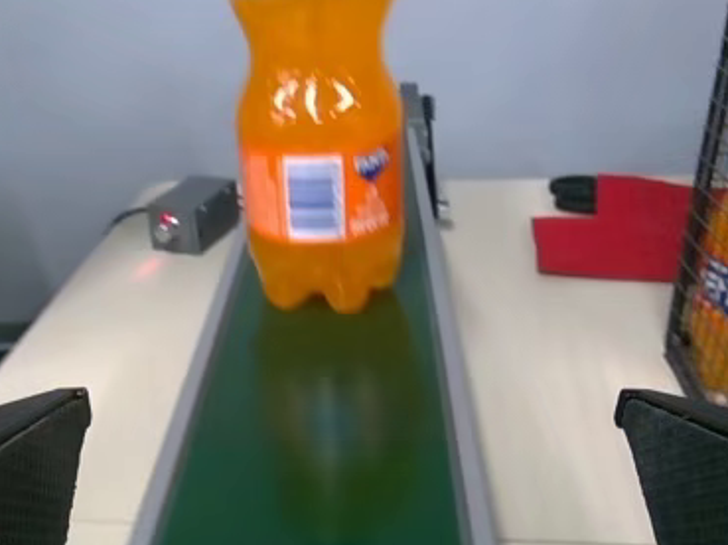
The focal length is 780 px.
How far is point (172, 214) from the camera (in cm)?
54.1
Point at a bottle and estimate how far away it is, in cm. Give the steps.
Location: (318, 109)
Endpoints: (240, 107), (397, 100)
Size in the image = sqrt((397 - 240)^2 + (107 - 100)^2) = 157 px
Physical size: about 6.0 cm
Distance = focal length * physical size / size in the image = 780 * 6.0 / 157 = 29.8 cm
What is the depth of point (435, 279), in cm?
33.0
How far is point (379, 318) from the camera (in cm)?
30.3
